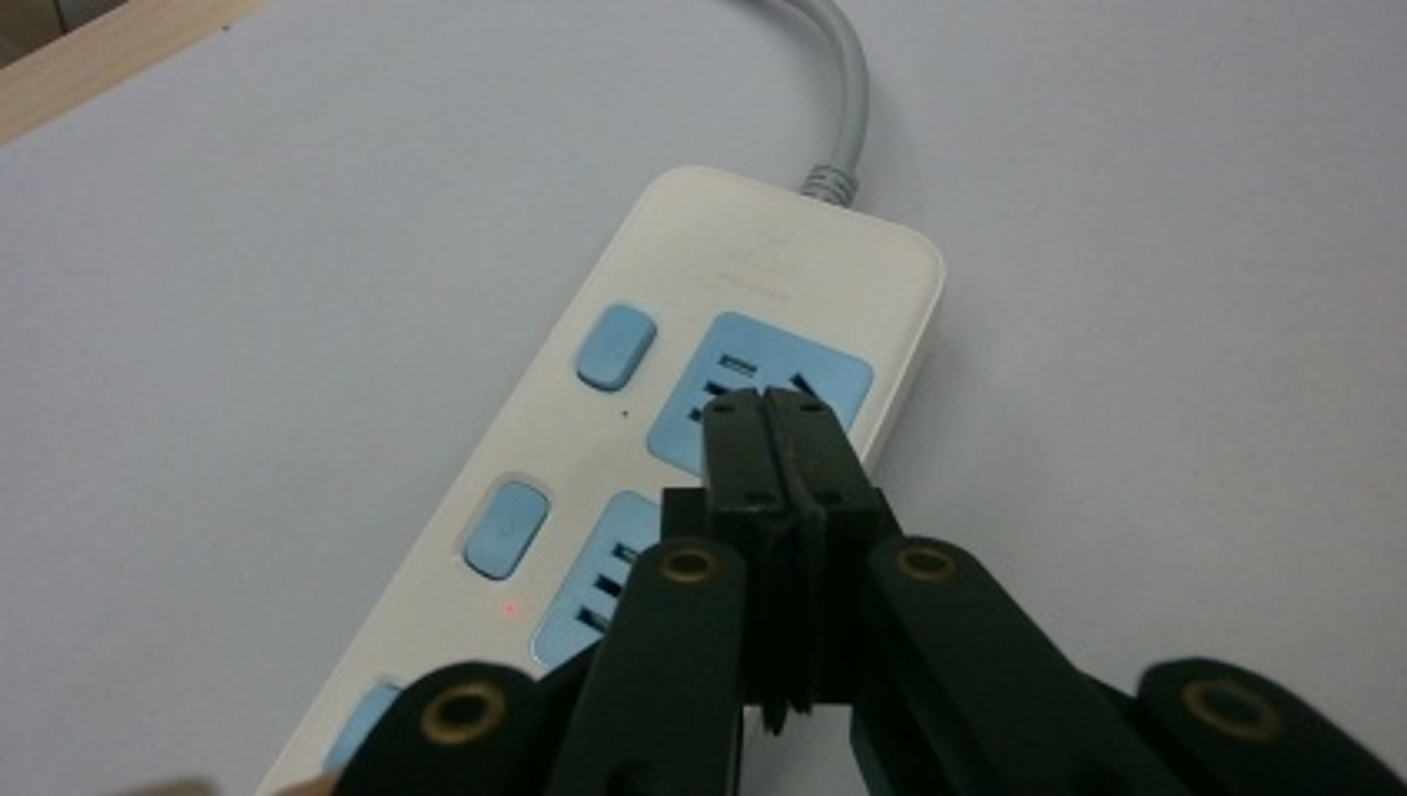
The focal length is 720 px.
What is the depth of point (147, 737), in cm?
16.4
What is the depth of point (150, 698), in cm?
16.7
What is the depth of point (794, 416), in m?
0.10
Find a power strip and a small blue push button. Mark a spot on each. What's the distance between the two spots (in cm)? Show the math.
Power strip: pixel (754, 290), depth ≈ 15.0 cm
Small blue push button: pixel (622, 333), depth ≈ 15.0 cm
Offset across the image ≈ 2.9 cm
Depth offset = 15.0 - 15.0 = 0.0 cm
Total distance = sqrt(offset across the image^2 + depth offset^2) = sqrt(2.9^2 + 0.0^2) = 2.9 cm
